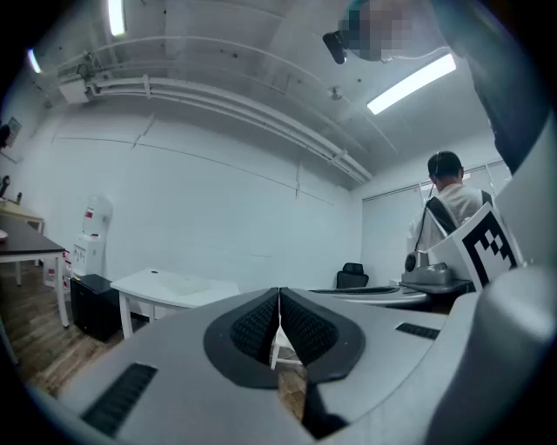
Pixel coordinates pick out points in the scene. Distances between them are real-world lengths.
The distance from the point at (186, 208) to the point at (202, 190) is 279 mm.
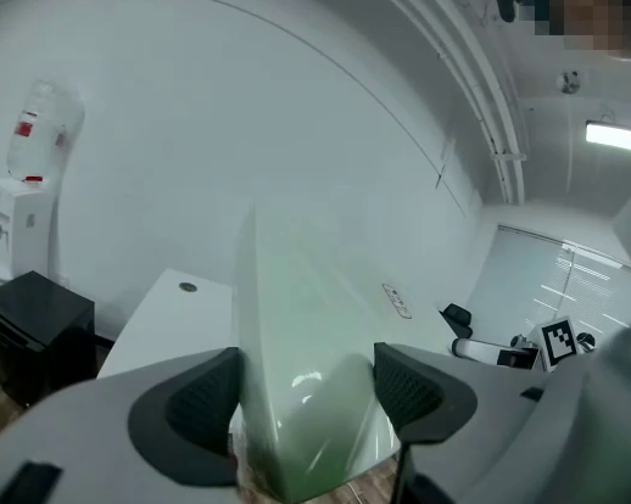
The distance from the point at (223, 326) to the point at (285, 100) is 1083 mm.
